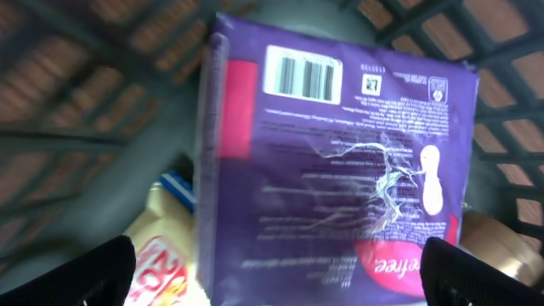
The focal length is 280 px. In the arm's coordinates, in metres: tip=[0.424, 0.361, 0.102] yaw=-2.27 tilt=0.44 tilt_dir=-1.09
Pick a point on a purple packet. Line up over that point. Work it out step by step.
Purple packet: at (335, 120)
Spot straight below the gripper: (265, 240)
Gap right in the picture ≈ 0.027 m
Gap up in the picture ≈ 0.047 m
Picture right, in the arm's axes = (cos(yaw), sin(yaw)) = (cos(-2.27), sin(-2.27)) = (-0.644, -0.765)
Picture up, in the arm's axes = (-sin(yaw), cos(yaw)) = (0.765, -0.644)
Move = gap right * picture right + gap up * picture up = 0.027 * (-0.644, -0.765) + 0.047 * (0.765, -0.644) = (0.019, -0.051) m
Goal = tip + move = (0.424, 0.361) + (0.019, -0.051) = (0.443, 0.310) m
Length of the move = sqrt(0.019^2 + (-0.051)^2) = 0.054 m
Lined up to begin with (within 0.02 m)? 0.054 >= 0.02, so no
